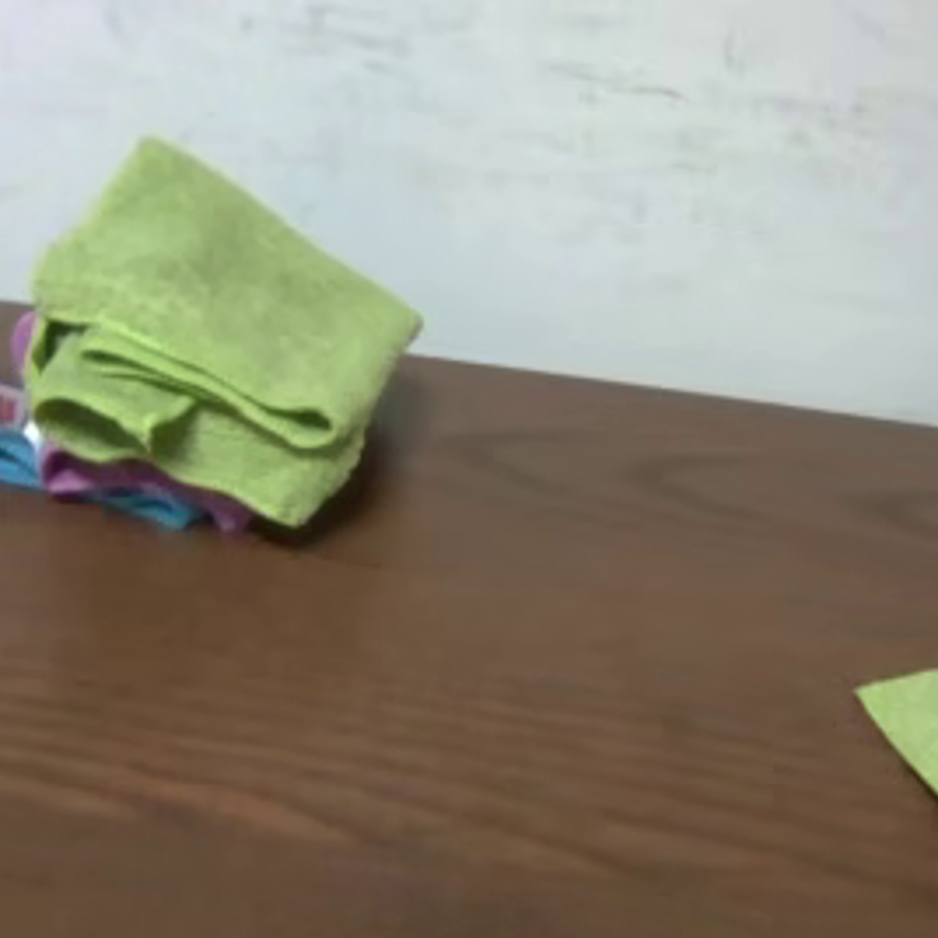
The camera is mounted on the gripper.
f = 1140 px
width of the green cloth at (218, 337): 13 cm.
lens-to-green cloth at (218, 337) distance: 41 cm.
